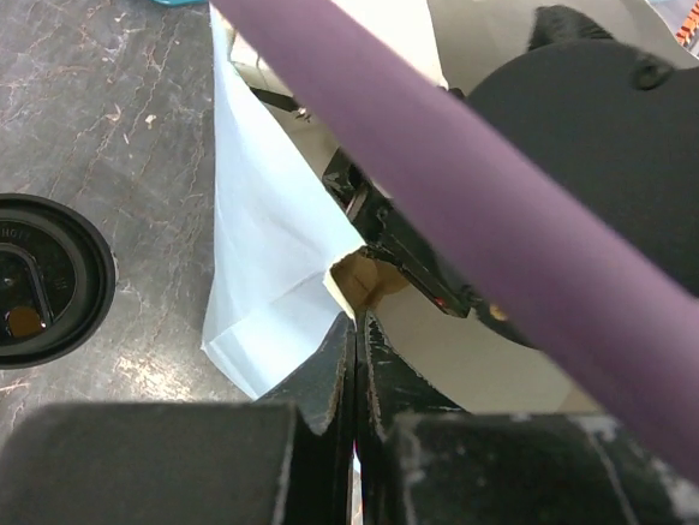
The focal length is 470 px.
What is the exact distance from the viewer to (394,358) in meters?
0.101

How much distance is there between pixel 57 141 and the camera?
341mm

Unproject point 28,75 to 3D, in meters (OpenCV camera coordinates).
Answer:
(-0.227, -0.132, 0.335)

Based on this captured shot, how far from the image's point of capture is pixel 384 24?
14.1cm

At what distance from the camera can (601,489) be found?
30 millimetres

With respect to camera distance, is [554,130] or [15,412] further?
[15,412]

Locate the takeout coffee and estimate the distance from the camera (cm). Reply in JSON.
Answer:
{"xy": [25, 280], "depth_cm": 23.3}

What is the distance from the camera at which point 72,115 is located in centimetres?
34.4

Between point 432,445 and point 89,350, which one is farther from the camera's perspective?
point 89,350

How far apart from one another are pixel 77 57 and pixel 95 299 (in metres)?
0.204

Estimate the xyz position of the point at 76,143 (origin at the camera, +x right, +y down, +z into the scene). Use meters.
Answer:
(-0.199, -0.087, 0.345)

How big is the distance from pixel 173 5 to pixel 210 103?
0.236ft

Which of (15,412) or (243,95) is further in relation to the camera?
(15,412)

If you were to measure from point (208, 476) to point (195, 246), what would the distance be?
1.176 feet

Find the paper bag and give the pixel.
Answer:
(266,246)

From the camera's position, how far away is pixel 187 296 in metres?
0.370

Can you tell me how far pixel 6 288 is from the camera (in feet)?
0.758

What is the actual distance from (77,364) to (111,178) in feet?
0.457

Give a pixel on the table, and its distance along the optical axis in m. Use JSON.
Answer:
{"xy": [91, 102], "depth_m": 0.347}

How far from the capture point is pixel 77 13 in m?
0.343
